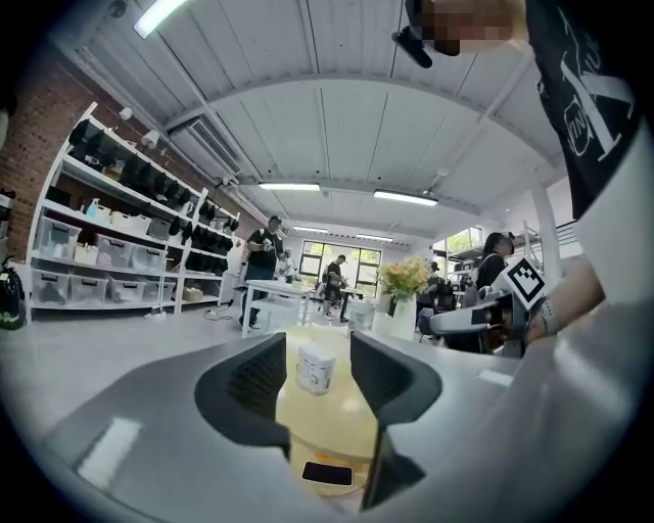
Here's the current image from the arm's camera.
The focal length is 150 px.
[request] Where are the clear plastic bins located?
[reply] The clear plastic bins are on the white shelving unit next to the brick wall.
[request] Is the surface at x=365, y=266 located more distant from the camera compared to the surface at x=286, y=171? True or false?
[reply] True.
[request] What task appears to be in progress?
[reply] The gripper appears to be positioned to grasp the small white object between its open jaws.
[request] Given the container at pixel x=315, y=369 and the surface at x=444, y=218, return the one farther from the camera.
[reply] The surface at x=444, y=218.
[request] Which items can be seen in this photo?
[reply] The photo shows gripper jaws, a small white container, a vase of flowers, shelves with storage bins, tables and several people.
[request] Does the surface at x=216, y=247 appear deeper in the image than the surface at x=314, y=266? True or false?
[reply] False.
